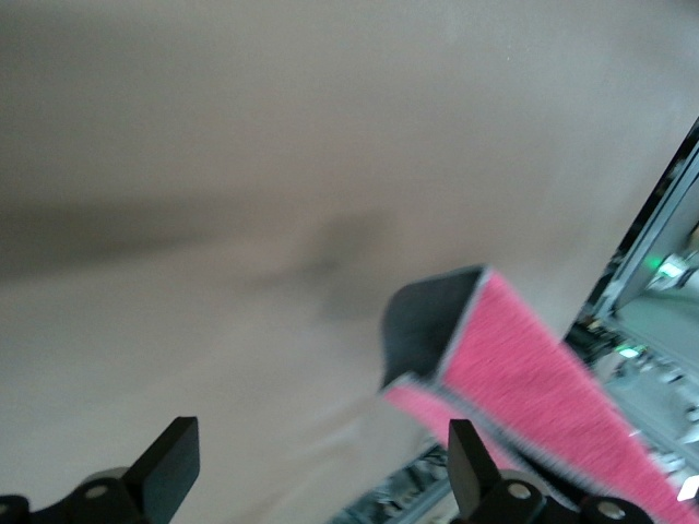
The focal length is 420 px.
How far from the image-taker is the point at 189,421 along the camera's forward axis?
0.143 meters

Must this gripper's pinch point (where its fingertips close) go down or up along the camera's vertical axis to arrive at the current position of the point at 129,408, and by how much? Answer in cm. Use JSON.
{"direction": "down", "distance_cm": 6.3}

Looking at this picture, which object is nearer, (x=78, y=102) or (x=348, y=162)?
(x=78, y=102)

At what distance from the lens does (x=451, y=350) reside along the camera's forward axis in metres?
0.300

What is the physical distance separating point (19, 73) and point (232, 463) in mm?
458

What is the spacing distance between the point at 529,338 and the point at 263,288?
0.775 ft

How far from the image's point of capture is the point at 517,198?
0.650 meters

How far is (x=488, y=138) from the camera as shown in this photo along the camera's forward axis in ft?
1.702

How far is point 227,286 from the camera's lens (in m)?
0.373

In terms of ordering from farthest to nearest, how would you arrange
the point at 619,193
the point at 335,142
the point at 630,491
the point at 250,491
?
the point at 619,193 > the point at 250,491 > the point at 335,142 > the point at 630,491

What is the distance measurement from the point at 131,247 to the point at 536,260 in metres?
0.775

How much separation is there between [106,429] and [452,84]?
45.9 centimetres

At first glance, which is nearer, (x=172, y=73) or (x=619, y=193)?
(x=172, y=73)

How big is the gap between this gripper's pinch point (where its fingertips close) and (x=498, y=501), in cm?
7.8

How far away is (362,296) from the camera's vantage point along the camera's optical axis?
51.9 centimetres

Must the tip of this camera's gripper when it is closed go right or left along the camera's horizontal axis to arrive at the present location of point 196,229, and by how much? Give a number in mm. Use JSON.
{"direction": "left", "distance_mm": 110}

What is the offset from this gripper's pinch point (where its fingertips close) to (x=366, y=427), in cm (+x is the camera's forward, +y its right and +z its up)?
(56.7, 3.4, -21.6)

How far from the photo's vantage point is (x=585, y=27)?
53.3 cm

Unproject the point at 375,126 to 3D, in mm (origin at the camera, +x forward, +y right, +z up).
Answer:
(389, 20, 129)

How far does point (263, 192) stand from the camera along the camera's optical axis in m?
0.347

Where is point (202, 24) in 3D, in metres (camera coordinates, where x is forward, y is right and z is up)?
(0.255, -0.091, 0.147)

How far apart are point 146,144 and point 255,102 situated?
80 mm

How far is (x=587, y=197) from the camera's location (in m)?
0.865

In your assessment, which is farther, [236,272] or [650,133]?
[650,133]

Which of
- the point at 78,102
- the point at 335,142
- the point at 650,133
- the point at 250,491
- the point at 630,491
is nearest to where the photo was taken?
the point at 78,102

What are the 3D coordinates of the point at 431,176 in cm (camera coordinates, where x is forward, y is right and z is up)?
(48.4, 9.0, 10.3)

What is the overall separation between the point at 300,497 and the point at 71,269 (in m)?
0.581
